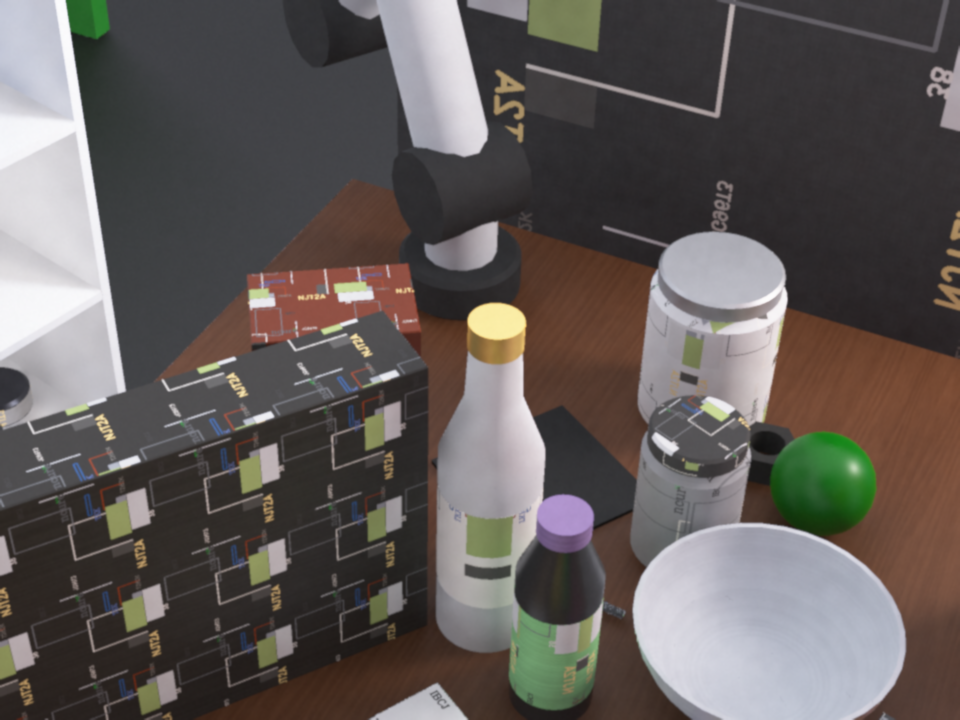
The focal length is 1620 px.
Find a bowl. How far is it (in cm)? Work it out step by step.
Location: (767, 627)
Edge pixels: (634, 621), (901, 621)
Apparent size = 901 - 634 = 267 px
True size ≈ 15.2 cm
Depth = focal length × true size / apparent size = 1620 × 15.2 / 267 = 92.2 cm
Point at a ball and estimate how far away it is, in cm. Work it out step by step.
Location: (823, 483)
Edge pixels: (770, 484), (875, 484)
Apparent size = 875 - 770 = 105 px
True size ≈ 6.5 cm
Depth = focal length × true size / apparent size = 1620 × 6.5 / 105 = 100.3 cm
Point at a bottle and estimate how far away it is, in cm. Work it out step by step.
Location: (556, 614)
Edge pixels: (513, 605), (601, 611)
Apparent size = √((601 - 513)² + (611 - 605)²) = 88 px
True size ≈ 4.8 cm
Depth = focal length × true size / apparent size = 1620 × 4.8 / 88 = 88.4 cm
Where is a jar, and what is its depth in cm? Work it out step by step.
Location: (713, 324)
Edge pixels: (646, 323), (779, 339)
Apparent size = √((779 - 646)² + (339 - 323)²) = 134 px
True size ≈ 8.7 cm
Depth = focal length × true size / apparent size = 1620 × 8.7 / 134 = 105.2 cm
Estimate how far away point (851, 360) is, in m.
1.187
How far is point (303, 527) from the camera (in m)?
0.876
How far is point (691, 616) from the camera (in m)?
0.978
